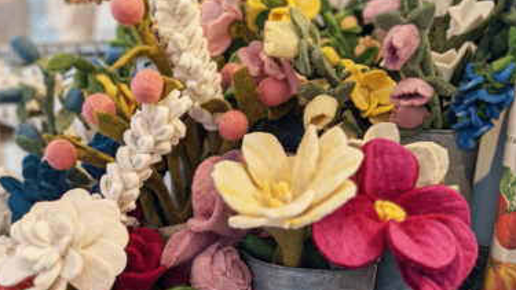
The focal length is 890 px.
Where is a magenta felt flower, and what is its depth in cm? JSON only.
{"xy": [401, 224], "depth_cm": 64.1}
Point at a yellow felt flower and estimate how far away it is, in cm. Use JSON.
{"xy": [288, 180], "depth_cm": 66.8}
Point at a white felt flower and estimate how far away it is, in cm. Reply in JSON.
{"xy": [68, 248], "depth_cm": 66.2}
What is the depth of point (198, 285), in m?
0.723
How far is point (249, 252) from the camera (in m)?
0.743
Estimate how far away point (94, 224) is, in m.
0.668
